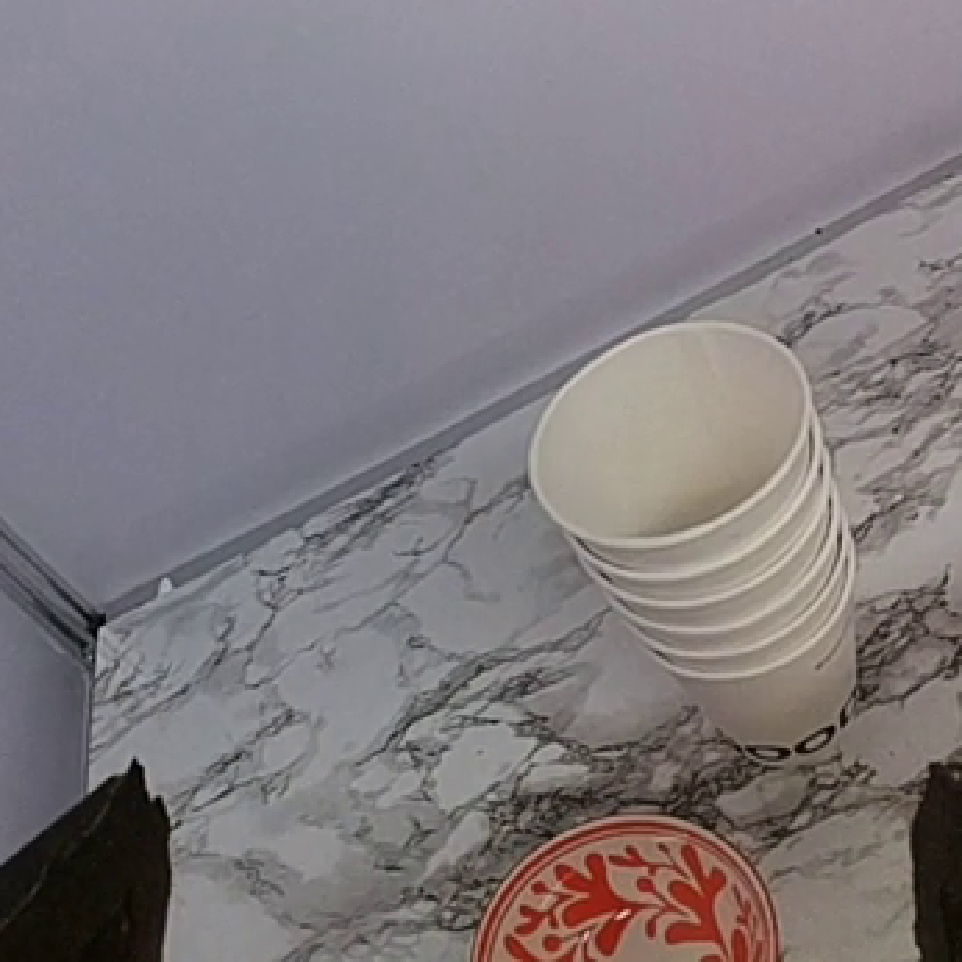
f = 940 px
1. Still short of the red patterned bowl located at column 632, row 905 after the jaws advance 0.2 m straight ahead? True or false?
false
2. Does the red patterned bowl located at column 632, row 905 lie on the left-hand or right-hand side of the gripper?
To grasp the red patterned bowl located at column 632, row 905, the jaws have to slide right.
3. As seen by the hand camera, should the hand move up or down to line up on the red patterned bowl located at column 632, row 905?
To aim directly at the red patterned bowl located at column 632, row 905, the end effector must shift, in its own camera frame, down.
